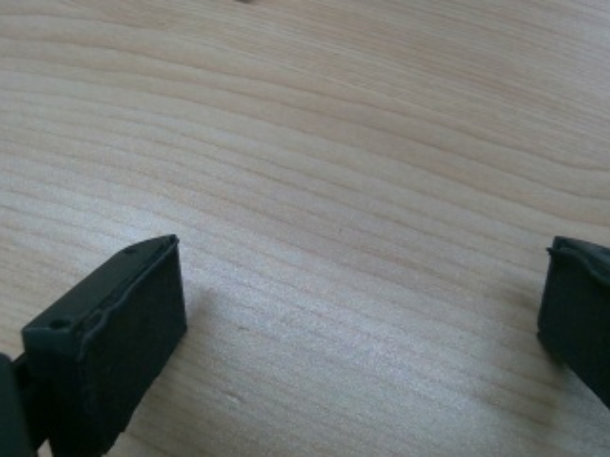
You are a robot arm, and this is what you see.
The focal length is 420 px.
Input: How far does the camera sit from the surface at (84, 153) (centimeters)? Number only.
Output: 12.8
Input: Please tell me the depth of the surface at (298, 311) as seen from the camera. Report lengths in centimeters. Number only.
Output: 10.3
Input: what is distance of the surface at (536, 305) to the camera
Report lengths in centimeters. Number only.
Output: 10.1
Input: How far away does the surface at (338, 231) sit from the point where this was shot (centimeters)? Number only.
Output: 11.2
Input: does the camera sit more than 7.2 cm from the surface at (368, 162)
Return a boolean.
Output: True
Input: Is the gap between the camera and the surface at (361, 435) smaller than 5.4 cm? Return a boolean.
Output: False
